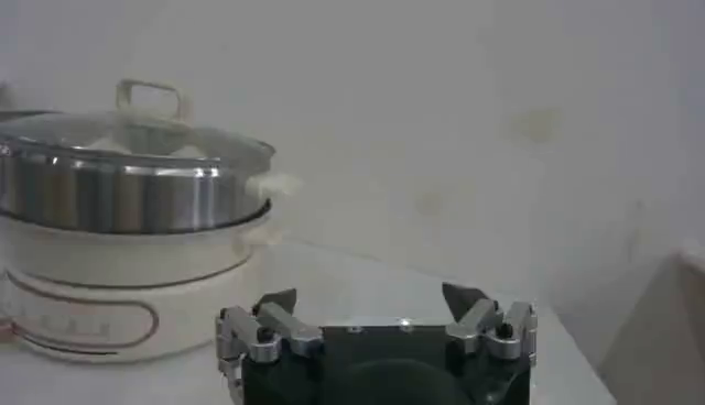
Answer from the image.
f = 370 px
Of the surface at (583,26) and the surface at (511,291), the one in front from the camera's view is the surface at (583,26).
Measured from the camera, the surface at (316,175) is 69 cm away.
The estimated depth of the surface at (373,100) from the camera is 64 cm.
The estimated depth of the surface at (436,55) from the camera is 61 cm.
